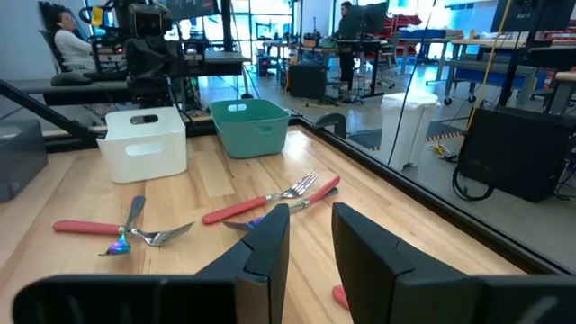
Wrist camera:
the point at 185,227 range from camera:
14.6 inches
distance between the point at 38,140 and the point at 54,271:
13.6 inches
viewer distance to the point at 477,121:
83.6 inches
